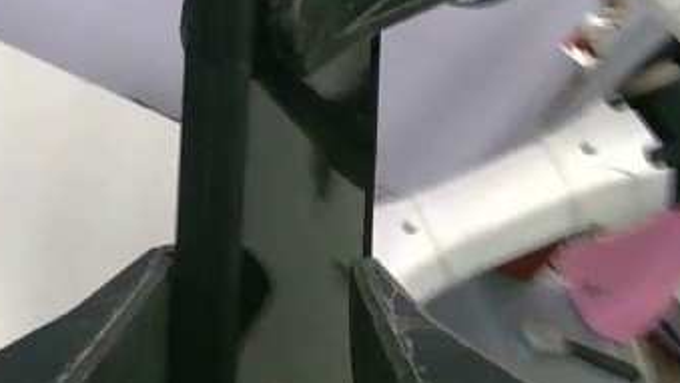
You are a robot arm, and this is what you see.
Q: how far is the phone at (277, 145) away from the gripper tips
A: 0.027 metres
